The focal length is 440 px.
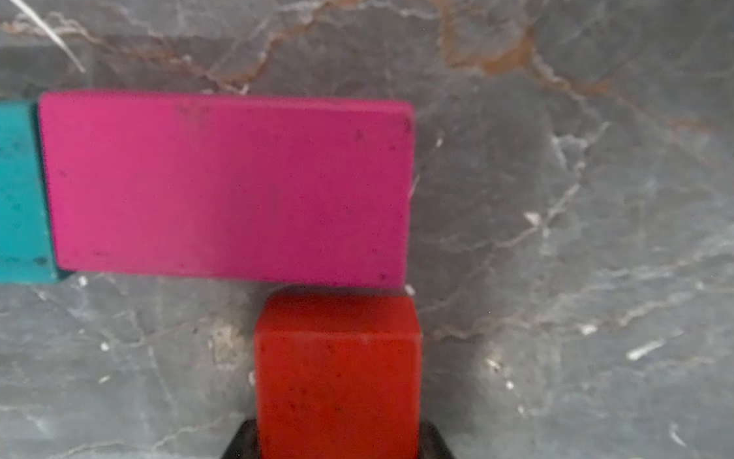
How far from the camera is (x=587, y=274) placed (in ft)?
0.297

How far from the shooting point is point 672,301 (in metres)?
0.092

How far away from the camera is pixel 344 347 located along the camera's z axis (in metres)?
0.077

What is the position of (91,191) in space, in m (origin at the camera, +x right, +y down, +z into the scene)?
(-0.046, -0.006, 0.071)

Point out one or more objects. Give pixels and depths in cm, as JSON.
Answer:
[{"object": "magenta rectangular block", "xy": [226, 190], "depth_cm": 7.0}]

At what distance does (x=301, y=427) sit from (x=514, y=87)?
0.069 meters

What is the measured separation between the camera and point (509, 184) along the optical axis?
0.085 m

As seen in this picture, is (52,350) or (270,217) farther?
(52,350)

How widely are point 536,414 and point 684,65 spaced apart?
0.232 ft

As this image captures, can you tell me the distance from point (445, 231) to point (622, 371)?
0.047 m

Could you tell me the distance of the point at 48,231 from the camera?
2.89 inches

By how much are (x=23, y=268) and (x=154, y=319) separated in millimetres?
27

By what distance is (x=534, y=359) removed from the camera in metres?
0.096

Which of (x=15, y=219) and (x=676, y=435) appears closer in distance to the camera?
(x=15, y=219)

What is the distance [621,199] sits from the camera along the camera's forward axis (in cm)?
8.6

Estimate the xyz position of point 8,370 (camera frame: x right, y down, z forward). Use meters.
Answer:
(-0.081, 0.029, 0.098)

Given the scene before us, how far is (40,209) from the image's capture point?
0.072 metres

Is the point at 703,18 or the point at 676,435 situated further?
the point at 676,435
